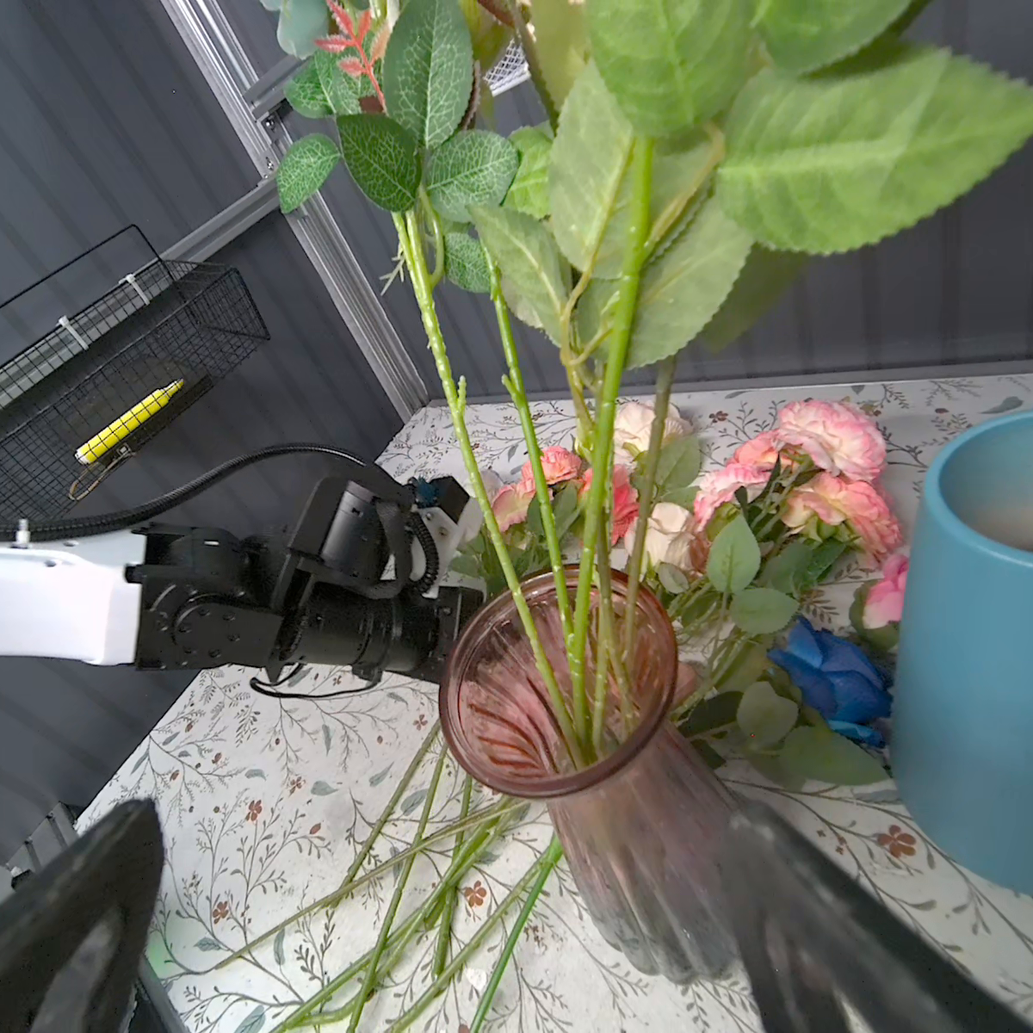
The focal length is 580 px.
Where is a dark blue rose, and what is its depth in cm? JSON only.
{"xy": [838, 679], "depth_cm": 32.8}
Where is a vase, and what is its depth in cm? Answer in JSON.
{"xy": [637, 808], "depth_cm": 24.1}
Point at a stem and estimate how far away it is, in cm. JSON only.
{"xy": [407, 227], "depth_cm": 23.3}
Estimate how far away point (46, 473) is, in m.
0.663
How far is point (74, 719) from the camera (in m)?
0.715
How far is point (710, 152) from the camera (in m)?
0.134
